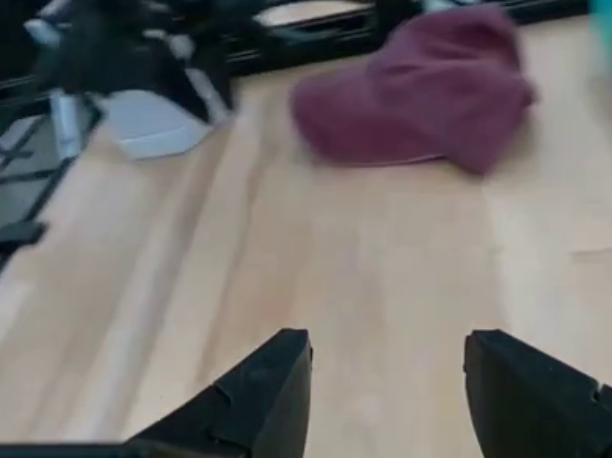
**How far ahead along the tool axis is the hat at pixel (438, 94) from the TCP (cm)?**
Still 31.9 cm.

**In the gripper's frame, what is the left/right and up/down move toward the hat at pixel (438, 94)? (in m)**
Move 0.065 m to the right and 0.033 m up.

